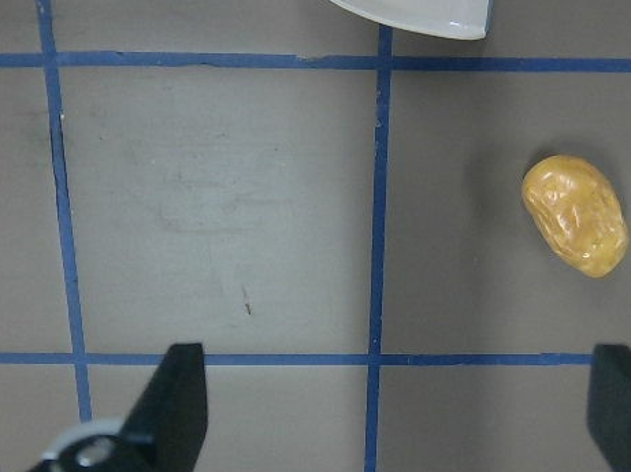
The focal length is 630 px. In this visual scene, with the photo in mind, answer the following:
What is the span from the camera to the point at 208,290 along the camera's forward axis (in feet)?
1.618

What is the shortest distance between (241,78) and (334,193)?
10.8cm

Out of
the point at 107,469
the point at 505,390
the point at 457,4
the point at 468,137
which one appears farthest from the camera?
the point at 505,390

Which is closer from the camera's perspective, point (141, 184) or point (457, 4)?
point (457, 4)

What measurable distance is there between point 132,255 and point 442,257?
0.237m

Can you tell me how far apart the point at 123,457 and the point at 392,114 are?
393 mm

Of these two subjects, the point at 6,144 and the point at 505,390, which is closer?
the point at 6,144

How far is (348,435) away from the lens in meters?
0.516

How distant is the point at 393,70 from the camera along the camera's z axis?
17.96 inches

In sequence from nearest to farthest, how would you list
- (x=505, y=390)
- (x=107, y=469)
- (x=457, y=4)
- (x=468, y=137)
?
(x=107, y=469)
(x=457, y=4)
(x=468, y=137)
(x=505, y=390)

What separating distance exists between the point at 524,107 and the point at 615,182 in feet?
0.304

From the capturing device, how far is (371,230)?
1.579 ft

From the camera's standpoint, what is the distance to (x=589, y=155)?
0.470 meters

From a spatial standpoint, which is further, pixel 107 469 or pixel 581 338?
pixel 581 338

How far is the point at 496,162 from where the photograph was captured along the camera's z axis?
471mm

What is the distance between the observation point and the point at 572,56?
45.3 centimetres

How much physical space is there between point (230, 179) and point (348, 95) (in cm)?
10.8

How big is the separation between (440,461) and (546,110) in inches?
11.54

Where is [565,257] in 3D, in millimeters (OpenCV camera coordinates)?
(181, 16, 451)

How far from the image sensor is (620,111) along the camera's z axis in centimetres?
46.2

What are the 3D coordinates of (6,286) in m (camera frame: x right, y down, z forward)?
(-0.234, 0.038, 0.492)

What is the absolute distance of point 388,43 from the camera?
0.452 metres

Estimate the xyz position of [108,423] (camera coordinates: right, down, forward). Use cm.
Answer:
(-15.8, 14.3, 49.8)
